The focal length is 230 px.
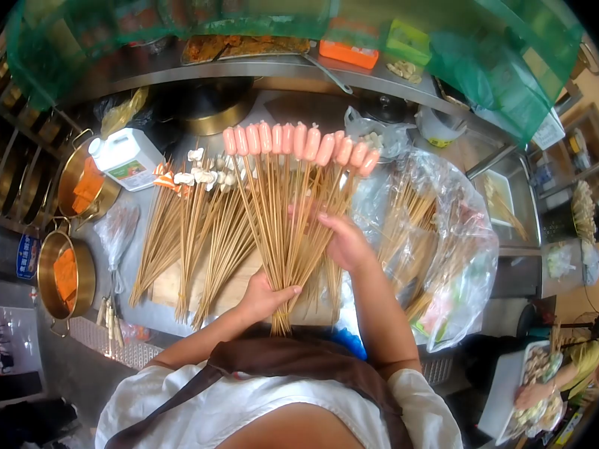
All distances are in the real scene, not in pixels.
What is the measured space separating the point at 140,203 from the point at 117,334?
0.40 m

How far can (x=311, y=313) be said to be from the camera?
0.51m

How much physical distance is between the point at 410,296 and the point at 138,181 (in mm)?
802

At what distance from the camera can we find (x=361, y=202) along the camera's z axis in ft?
1.95

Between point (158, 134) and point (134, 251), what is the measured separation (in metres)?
0.34

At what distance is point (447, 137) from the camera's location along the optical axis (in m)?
0.65

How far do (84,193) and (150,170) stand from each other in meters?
0.29

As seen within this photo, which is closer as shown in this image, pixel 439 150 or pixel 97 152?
pixel 97 152

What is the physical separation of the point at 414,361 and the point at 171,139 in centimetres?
78.2

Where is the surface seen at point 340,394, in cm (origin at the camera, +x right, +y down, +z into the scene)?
(4.4, 17.3, 18.7)

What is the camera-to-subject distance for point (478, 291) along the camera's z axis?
421 millimetres

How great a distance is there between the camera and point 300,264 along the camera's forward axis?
0.39 m

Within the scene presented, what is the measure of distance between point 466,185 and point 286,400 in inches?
28.11

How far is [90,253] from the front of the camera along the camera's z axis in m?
0.50

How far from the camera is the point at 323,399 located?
18.7 centimetres

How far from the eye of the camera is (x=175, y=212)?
0.50m

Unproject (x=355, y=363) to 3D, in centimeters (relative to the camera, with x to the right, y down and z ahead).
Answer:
(7.3, 17.7, 25.0)

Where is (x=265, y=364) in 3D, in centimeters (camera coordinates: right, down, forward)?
(-3.8, 16.3, 23.2)

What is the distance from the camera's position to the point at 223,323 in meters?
0.35
